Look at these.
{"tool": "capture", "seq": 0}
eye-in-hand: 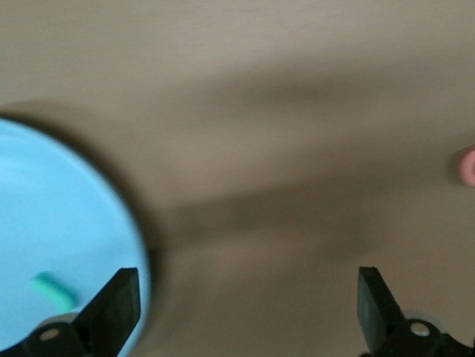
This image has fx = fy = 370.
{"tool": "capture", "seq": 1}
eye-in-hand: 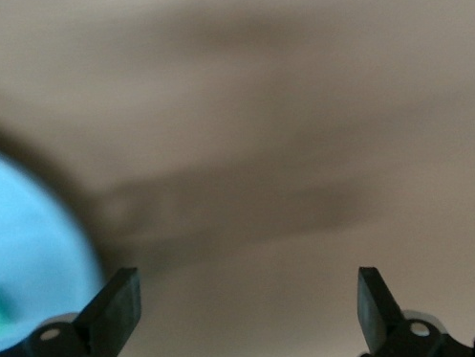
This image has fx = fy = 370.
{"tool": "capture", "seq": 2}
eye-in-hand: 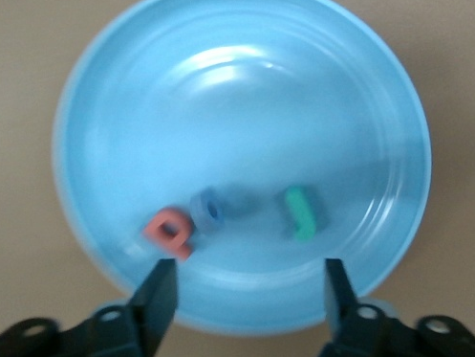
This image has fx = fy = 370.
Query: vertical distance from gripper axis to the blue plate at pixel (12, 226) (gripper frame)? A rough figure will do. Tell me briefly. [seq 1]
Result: That's 1 cm up, gripper frame.
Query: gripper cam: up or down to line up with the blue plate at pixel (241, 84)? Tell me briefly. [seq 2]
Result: Up from the camera's view.
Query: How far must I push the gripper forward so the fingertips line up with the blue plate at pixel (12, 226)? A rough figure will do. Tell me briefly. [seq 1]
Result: 3 cm ahead.
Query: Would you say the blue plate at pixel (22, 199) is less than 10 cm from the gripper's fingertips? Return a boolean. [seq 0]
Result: False
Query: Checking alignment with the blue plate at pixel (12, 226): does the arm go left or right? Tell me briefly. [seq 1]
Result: Going by the photo, left.
